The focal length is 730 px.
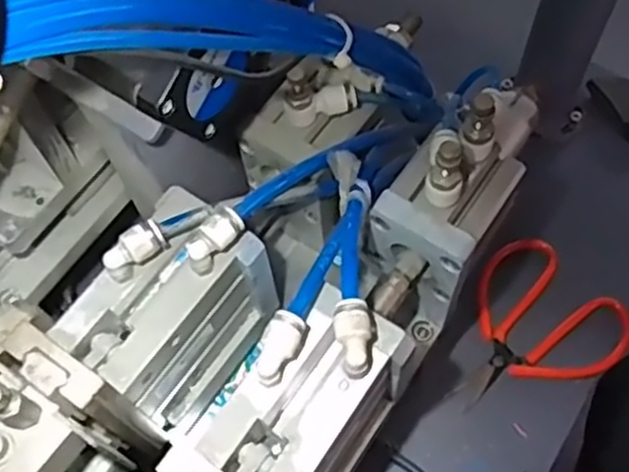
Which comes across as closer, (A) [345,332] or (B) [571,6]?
(A) [345,332]

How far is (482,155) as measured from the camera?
1.001 ft

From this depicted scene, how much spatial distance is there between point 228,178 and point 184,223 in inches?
3.00

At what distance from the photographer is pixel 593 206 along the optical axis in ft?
3.620

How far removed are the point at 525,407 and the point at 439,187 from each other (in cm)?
18.9

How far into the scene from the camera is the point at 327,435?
0.854ft

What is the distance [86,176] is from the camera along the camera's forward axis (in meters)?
0.331

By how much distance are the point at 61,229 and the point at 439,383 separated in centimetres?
22.7

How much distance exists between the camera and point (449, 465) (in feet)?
1.345

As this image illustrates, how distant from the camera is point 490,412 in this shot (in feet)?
1.381

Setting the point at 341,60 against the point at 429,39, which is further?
the point at 429,39

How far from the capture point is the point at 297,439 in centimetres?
25.9

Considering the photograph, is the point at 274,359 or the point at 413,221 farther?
the point at 413,221

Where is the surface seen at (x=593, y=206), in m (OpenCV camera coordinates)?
(0.423, -0.045, 1.104)

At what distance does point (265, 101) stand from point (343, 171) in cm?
5.7

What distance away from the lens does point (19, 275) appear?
1.149 feet

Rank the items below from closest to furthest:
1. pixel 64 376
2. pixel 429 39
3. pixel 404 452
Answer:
pixel 64 376 → pixel 404 452 → pixel 429 39

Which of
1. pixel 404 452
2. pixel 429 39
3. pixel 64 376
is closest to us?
pixel 64 376

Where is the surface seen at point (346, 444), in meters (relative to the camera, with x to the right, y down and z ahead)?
(0.014, 0.088, 0.309)

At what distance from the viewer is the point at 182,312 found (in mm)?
283

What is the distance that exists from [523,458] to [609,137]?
229 millimetres

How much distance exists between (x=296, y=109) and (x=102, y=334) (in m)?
0.121

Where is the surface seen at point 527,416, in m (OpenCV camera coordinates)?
(0.122, 0.103, 0.417)
